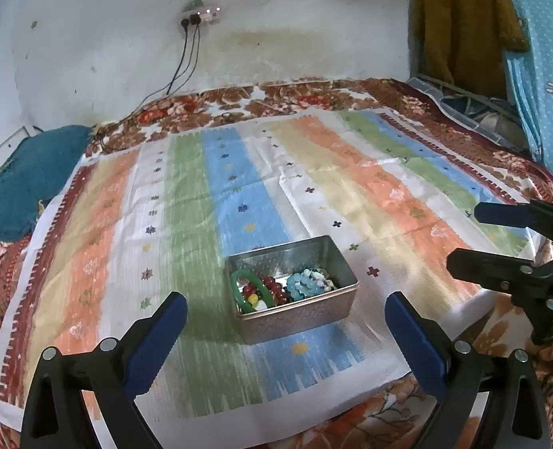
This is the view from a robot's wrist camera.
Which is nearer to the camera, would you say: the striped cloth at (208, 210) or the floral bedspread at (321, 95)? striped cloth
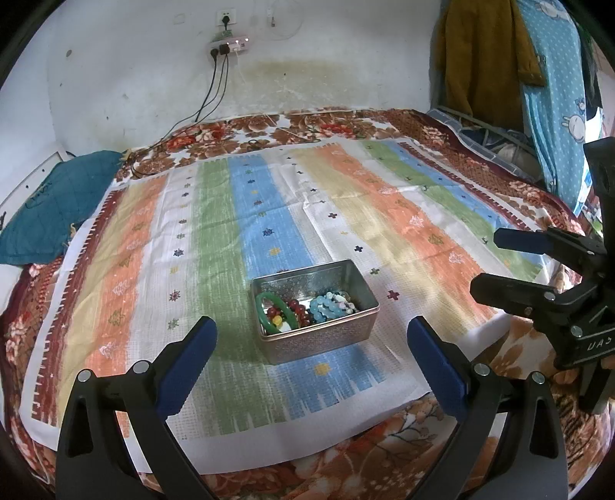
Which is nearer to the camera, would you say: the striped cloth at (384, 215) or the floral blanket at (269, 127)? striped cloth
